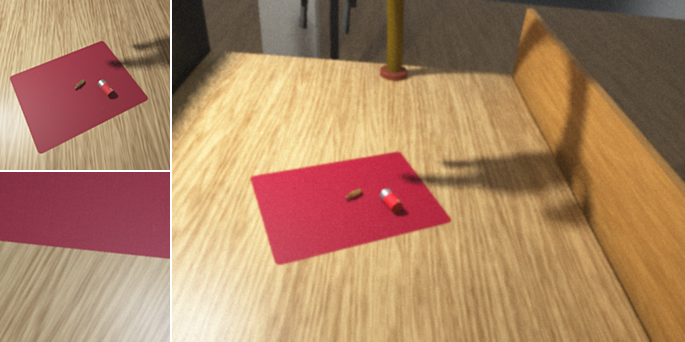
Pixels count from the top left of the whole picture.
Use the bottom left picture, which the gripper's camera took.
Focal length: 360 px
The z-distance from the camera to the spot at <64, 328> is 42.9 centimeters.
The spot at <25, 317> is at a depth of 42.5 centimeters.
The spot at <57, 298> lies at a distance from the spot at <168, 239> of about 15.2 centimeters.
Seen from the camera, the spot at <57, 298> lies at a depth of 42.6 centimeters.
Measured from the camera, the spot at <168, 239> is 43.1 centimeters away.
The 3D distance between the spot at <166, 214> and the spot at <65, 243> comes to 12.7 centimeters.
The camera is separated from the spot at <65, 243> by 42.2 centimeters.
